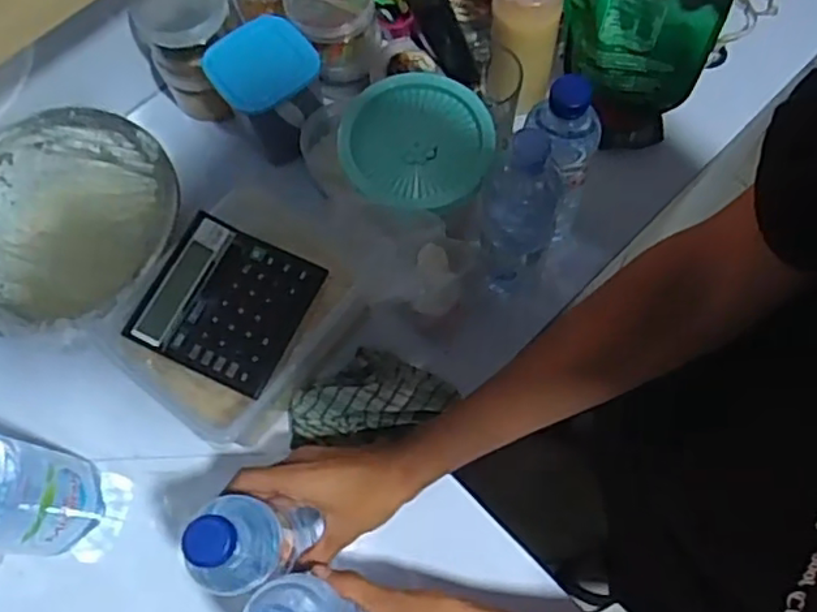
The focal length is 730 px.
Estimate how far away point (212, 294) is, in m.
0.62
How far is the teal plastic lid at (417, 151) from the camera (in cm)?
64.0
